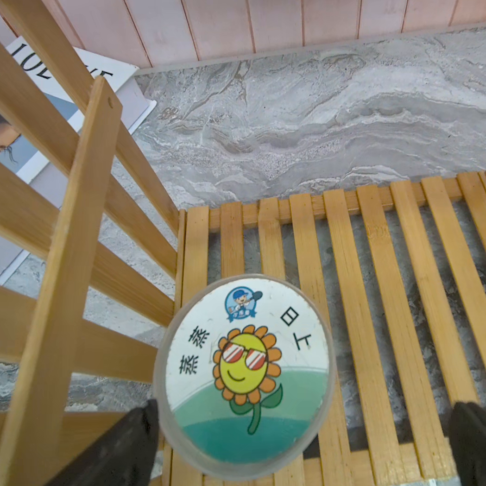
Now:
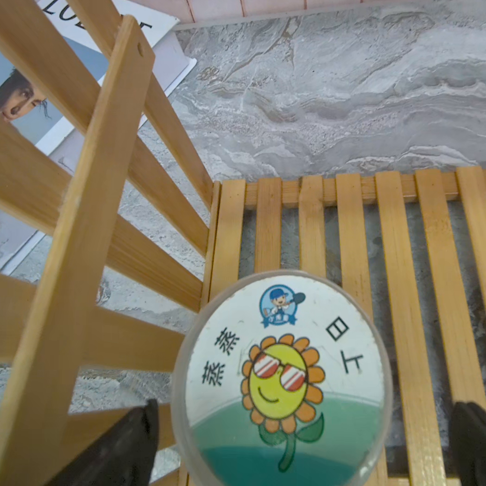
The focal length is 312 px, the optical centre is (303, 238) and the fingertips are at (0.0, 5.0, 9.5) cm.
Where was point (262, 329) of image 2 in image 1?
[228, 323]
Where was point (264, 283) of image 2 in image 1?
[228, 287]
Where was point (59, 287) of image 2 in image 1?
[55, 299]
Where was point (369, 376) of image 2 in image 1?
[316, 350]
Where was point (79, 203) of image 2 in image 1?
[68, 231]
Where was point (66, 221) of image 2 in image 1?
[58, 246]
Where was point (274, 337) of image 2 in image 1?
[238, 329]
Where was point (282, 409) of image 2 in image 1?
[248, 385]
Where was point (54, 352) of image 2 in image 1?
[53, 353]
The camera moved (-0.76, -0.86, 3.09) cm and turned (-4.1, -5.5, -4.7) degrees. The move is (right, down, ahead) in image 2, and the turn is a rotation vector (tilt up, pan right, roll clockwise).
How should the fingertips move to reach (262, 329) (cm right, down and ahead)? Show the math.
Match in image 1: (228, 323)
Lens distortion: small
With the camera's turn undone = (228, 323) rotated by (4.1, 5.5, 4.7) degrees = (254, 293)
Shift in y = 293 - 329 = -36 px
Pixels from centre = 293 - 238 = 55 px
Depth = (focal length * move down - pixels from centre * move ahead) / shift = (312 * (-0.86) - 55 * 3.09) / (-36) = (-268.32 - 169.95) / (-36) = -438.27 / (-36) = 12.2 cm
Right of the camera ≈ -1.6 cm
Down from the camera ≈ 3.3 cm
Offset = (right, down, depth) - fingertips = (-1.6, 3.3, 12.2) - (0.0, 5.0, 9.5) = (-1.6, -1.7, 2.7) cm
Would closing now pinch that exact spot? no
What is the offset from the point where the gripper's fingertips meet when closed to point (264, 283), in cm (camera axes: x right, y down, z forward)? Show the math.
Match in image 1: (228, 287)
Lens distortion: small
With the camera's turn undone = (228, 287) rotated by (4.1, 5.5, 4.7) degrees = (257, 259)
Shift in y = 259 - 283 = -24 px
Pixels from centre = 259 - 238 = 21 px
Depth = (focal length * move down - pixels from centre * move ahead) / shift = (312 * (-0.86) - 21 * 3.09) / (-24) = (-268.32 - 64.89) / (-24) = -333.21 / (-24) = 13.9 cm
Right of the camera = (x - centre x) * depth / focal length = (264 - 303) * 13.9 / 312 = -1.7 cm
Down from the camera = (y - centre y) * depth / focal length = (283 - 238) * 13.9 / 312 = 2.0 cm
Offset = (right, down, depth) - fingertips = (-1.7, 2.0, 13.9) - (0.0, 5.0, 9.5) = (-1.7, -3.0, 4.4) cm
Would closing now pinch that exact spot? no
